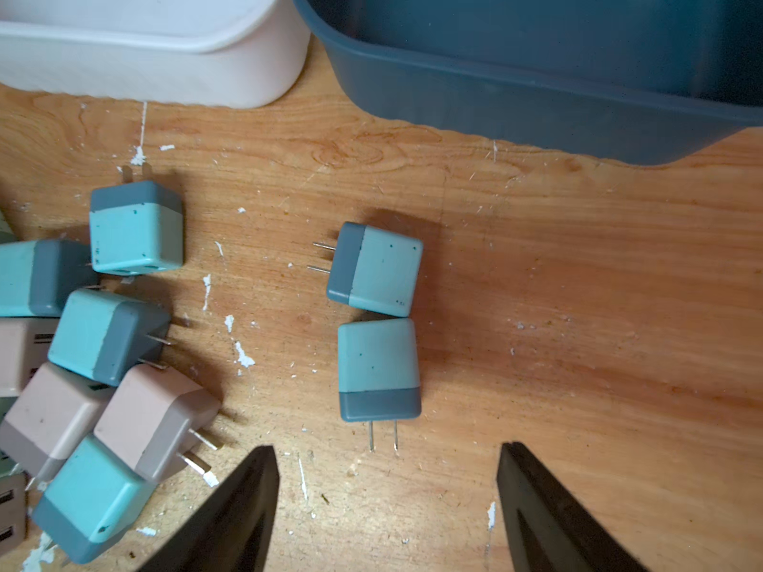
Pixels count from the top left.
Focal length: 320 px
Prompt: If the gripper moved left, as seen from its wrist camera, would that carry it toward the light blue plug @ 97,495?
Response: yes

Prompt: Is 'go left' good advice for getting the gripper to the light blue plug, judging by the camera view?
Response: yes

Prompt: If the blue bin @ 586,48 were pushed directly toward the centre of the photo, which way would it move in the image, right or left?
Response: left

